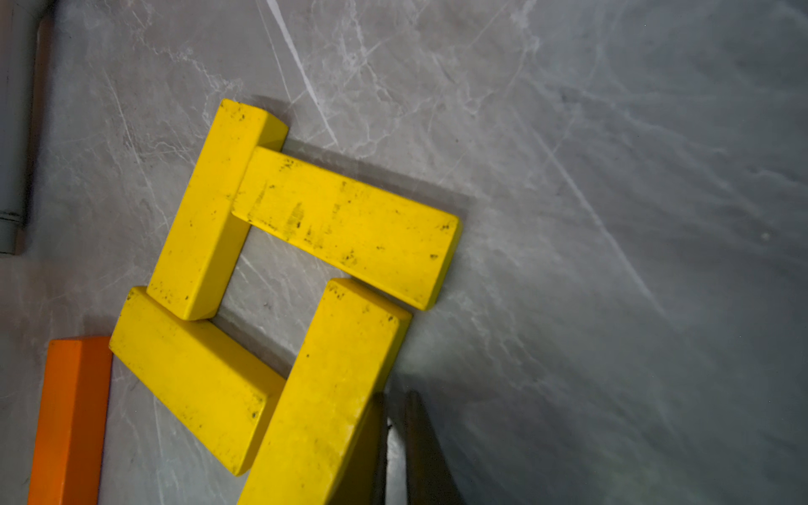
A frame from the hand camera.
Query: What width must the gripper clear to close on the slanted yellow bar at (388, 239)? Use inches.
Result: 1.1 inches
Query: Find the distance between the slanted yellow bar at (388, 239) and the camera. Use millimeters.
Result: 94 millimeters
